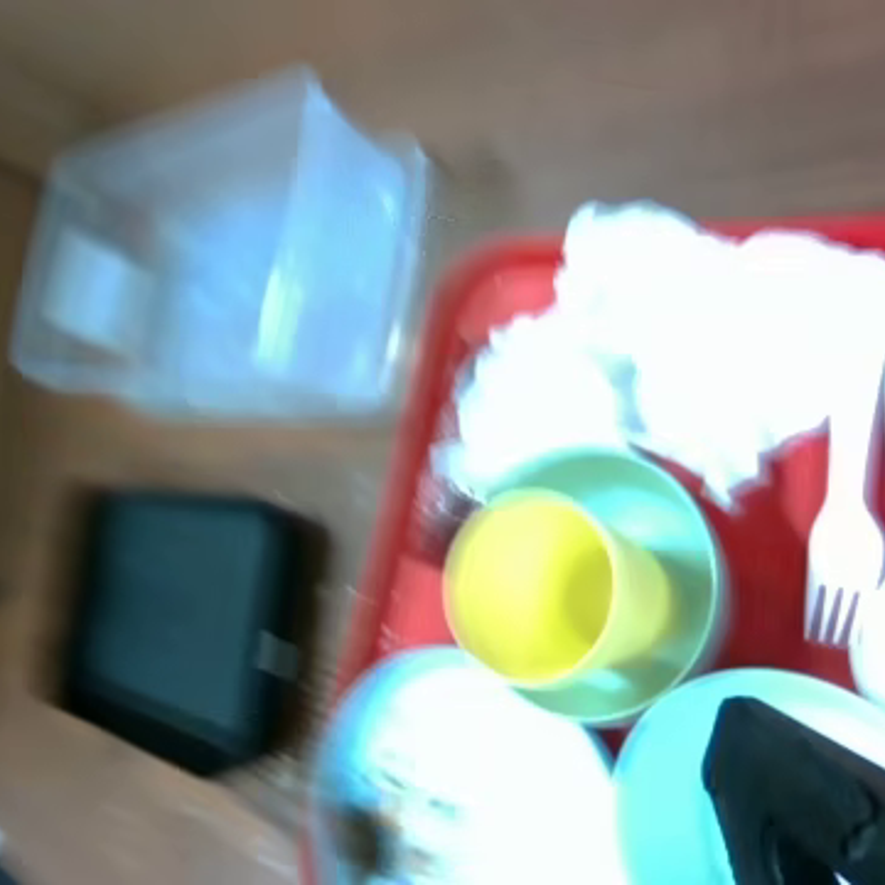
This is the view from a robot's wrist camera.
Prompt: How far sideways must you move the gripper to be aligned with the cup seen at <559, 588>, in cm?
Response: right by 9.4 centimeters

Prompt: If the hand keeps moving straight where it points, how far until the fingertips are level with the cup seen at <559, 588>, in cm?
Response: 20.6 centimeters

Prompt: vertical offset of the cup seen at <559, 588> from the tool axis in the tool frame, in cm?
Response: down by 12.3 centimeters

